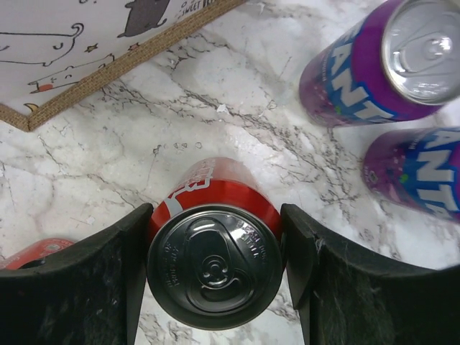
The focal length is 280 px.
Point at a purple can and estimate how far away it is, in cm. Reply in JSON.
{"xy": [411, 167], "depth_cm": 19.0}
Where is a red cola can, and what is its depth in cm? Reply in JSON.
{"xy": [214, 259], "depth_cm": 10.7}
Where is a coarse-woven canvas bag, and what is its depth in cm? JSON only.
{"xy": [65, 48], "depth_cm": 16.2}
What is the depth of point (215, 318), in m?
0.11
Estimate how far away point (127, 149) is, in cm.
24.0
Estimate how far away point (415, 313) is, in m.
0.05
